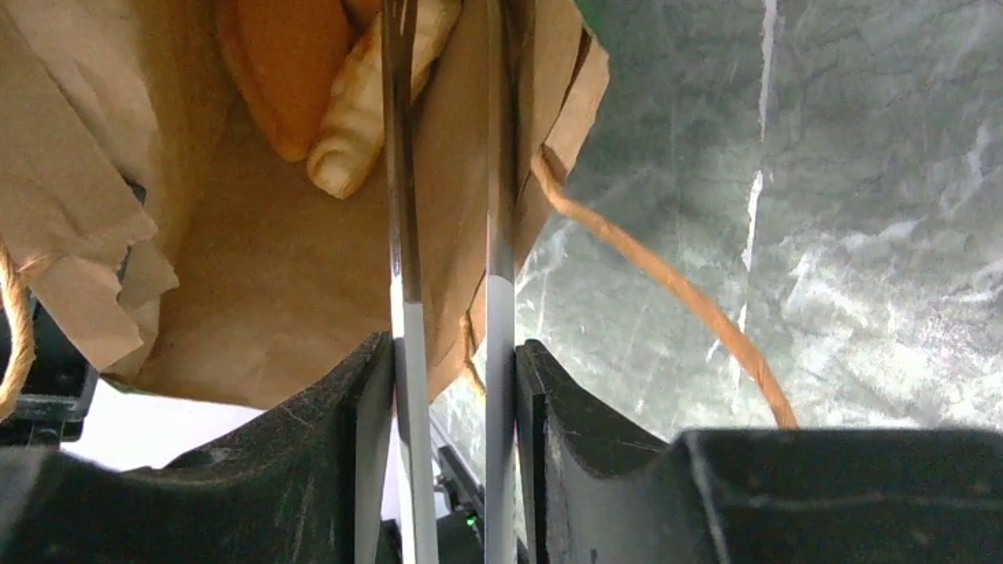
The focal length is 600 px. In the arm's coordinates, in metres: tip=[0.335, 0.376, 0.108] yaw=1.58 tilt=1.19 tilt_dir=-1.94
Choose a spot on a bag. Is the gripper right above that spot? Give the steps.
Bag: at (62, 85)
Where the gripper would land: (747, 274)
Offset right in the picture ≈ -0.117 m
Offset up in the picture ≈ 0.050 m
Picture right, in the arm's axes = (cos(yaw), sin(yaw)) = (cos(1.58), sin(1.58)) = (-0.009, 1.000)
Picture up, in the arm's axes = (-sin(yaw), cos(yaw)) = (-1.000, -0.009)
Move = offset right × picture right + offset up × picture up = -0.117 × (-0.009, 1.000) + 0.050 × (-1.000, -0.009) = (-0.049, -0.117) m
New position = tip + move = (0.335, 0.376) + (-0.049, -0.117) = (0.286, 0.259) m
Length of the move = √((-0.049)² + (-0.117)²) = 0.127 m
Lined up (within 0.02 m)? 0.127 ≥ 0.02, so no
